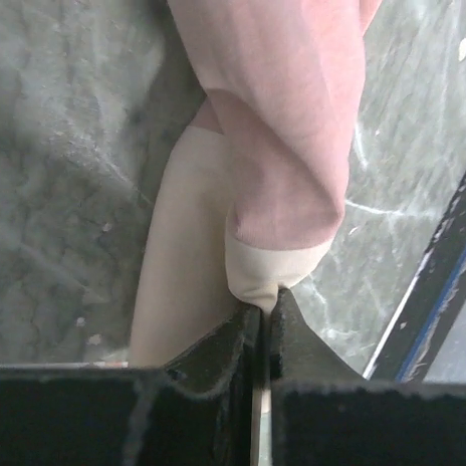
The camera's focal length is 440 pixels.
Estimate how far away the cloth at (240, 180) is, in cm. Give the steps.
Real size ~ 5.1 cm
Opposite edges: (165, 172), (344, 192)
Size in pixels = sqrt((344 - 165)**2 + (192 - 172)**2) = 180 px
Depth = focal length * real size / size in pixels = 440 * 5.1 / 180 = 12.5 cm
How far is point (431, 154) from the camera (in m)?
0.228
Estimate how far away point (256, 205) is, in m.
0.121
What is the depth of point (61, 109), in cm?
9.7
